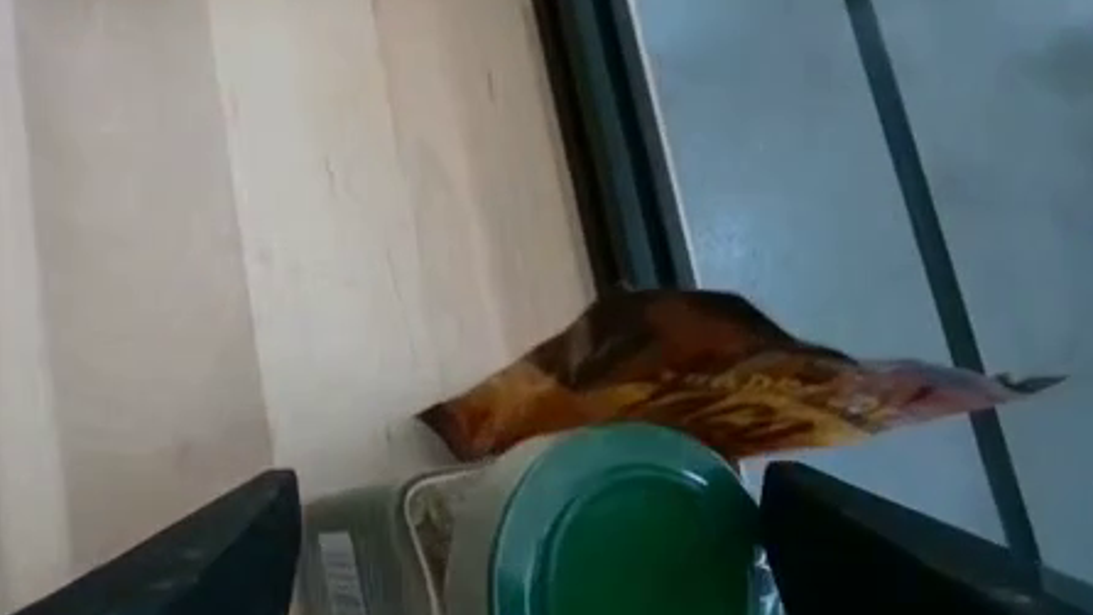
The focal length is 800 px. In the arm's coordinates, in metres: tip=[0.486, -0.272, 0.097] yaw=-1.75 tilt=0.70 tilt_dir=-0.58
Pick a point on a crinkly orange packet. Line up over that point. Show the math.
Crinkly orange packet: at (716, 378)
Spot straight below the gripper: (520, 508)
Offset right in the image: about 0.028 m
Offset up in the image: about 0.019 m
Image right, in the arm's axes = (cos(yaw), sin(yaw)) = (cos(-1.75), sin(-1.75)) = (-0.178, -0.984)
Image up, in the arm's axes = (-sin(yaw), cos(yaw)) = (0.984, -0.178)
Move = offset right * image right + offset up * image up = 0.028 * (-0.178, -0.984) + 0.019 * (0.984, -0.178) = (0.014, -0.031) m
Goal = tip + move = (0.486, -0.272) + (0.014, -0.031) = (0.500, -0.303) m
Distance to move = sqrt(0.014^2 + (-0.031)^2) = 0.034 m
Lined up before the move (within 0.02 m)? 0.034 >= 0.02, so no
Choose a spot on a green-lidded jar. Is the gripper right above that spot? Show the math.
Green-lidded jar: at (631, 599)
Spot straight below the gripper: (520, 508)
Offset right in the image: about 0.007 m
Offset up in the image: about -0.012 m
Image right, in the arm's axes = (cos(yaw), sin(yaw)) = (cos(-1.75), sin(-1.75)) = (-0.178, -0.984)
Image up, in the arm's axes = (-sin(yaw), cos(yaw)) = (0.984, -0.178)
Move = offset right * image right + offset up * image up = 0.007 * (-0.178, -0.984) + (-0.012) * (0.984, -0.178) = (-0.013, -0.005) m
Goal = tip + move = (0.486, -0.272) + (-0.013, -0.005) = (0.473, -0.277) m
Distance to move = sqrt((-0.013)^2 + (-0.005)^2) = 0.014 m
Lined up (within 0.02 m)? 0.014 < 0.02, so yes
